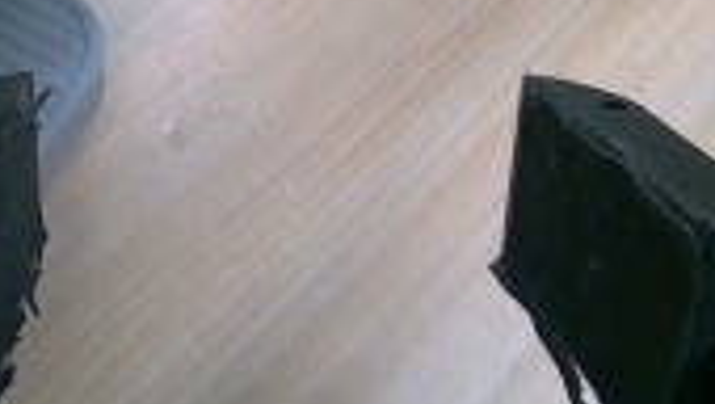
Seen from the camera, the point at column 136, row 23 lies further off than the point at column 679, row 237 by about 90 millimeters.
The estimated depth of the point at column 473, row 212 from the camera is 165 millimeters.
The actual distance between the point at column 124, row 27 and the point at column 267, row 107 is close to 31 millimeters.
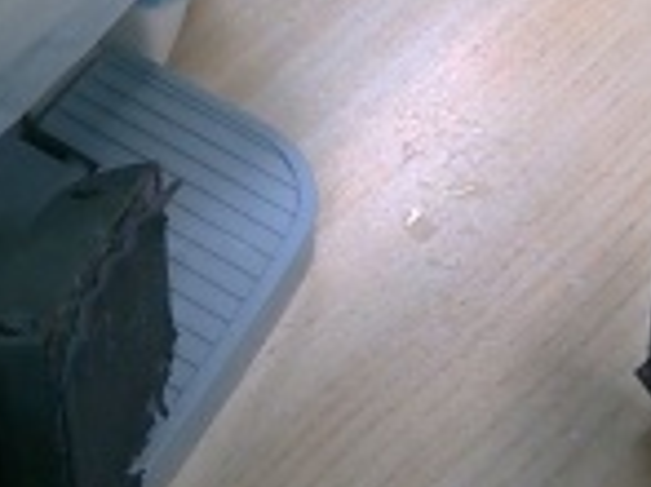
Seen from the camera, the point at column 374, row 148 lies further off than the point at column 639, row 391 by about 22 millimeters.
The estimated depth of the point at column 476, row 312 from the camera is 125 millimeters.
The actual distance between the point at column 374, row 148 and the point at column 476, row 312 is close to 30 millimeters.
